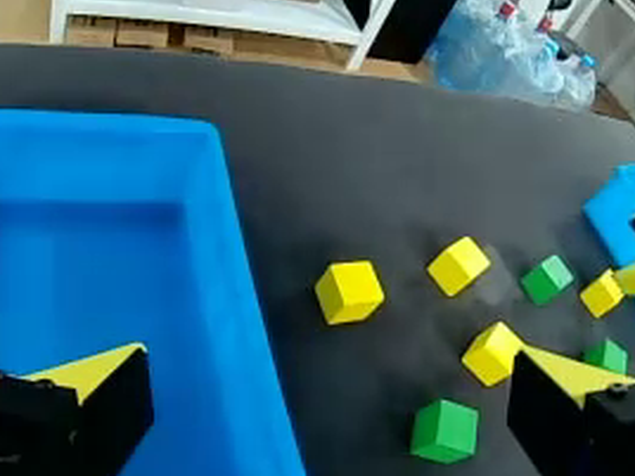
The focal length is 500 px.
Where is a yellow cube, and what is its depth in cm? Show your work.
Location: (349, 292)
Edge pixels: (321, 301), (379, 280)
Apparent size = √((379 - 321)² + (301 - 280)²) = 62 px
Real size ≈ 4.0 cm
Depth = focal length × real size / apparent size = 500 × 4.0 / 62 = 32.3 cm
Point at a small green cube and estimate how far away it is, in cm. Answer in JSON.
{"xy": [607, 356], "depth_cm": 35.4}
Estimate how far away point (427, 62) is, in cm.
216.2
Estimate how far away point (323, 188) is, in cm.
39.9
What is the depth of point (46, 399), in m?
0.07
